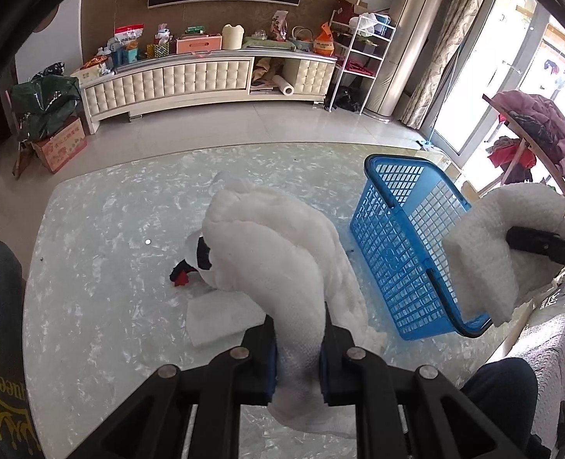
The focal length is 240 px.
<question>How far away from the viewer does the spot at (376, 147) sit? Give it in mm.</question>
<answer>That's 575 mm.</answer>
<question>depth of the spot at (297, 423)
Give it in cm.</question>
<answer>That's 9.0 cm.</answer>
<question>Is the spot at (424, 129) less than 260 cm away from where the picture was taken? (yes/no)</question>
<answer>yes</answer>
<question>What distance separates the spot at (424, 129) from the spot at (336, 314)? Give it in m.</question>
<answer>Roughly 2.303 m in a straight line.</answer>
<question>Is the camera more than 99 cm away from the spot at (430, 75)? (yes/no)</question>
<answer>yes</answer>
